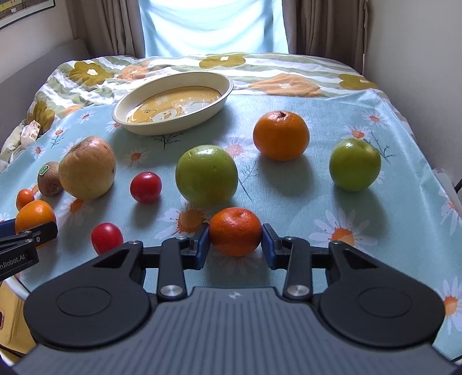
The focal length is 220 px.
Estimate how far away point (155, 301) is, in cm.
5.5
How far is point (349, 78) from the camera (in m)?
0.861
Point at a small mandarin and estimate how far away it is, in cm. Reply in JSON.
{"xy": [235, 230], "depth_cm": 12.9}
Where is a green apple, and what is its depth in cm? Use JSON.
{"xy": [207, 174], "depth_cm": 17.1}
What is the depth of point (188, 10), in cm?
122.6
